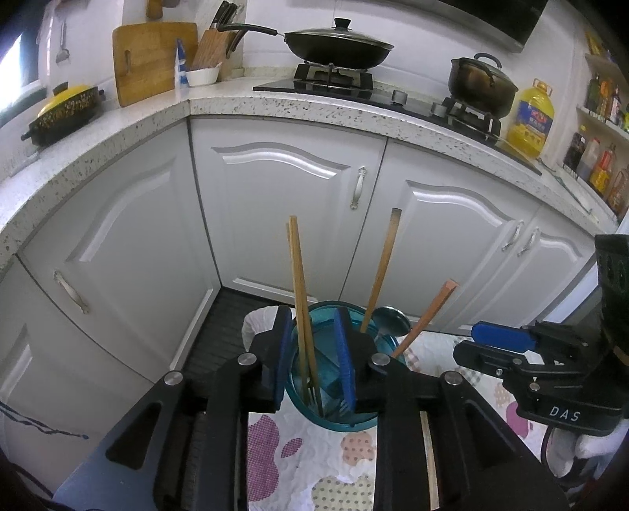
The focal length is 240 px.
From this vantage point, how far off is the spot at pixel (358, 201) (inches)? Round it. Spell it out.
Twenty-one inches.
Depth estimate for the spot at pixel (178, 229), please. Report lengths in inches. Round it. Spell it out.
Twenty-two inches.
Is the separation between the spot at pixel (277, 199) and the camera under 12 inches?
No.
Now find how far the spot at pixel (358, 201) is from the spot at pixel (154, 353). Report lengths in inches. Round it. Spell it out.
Twenty-six inches.
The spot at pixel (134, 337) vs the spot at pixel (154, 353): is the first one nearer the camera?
Yes.
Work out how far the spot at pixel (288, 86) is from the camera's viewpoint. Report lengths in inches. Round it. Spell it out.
Eighteen inches.
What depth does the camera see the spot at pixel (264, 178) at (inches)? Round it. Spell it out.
Twenty-one inches.
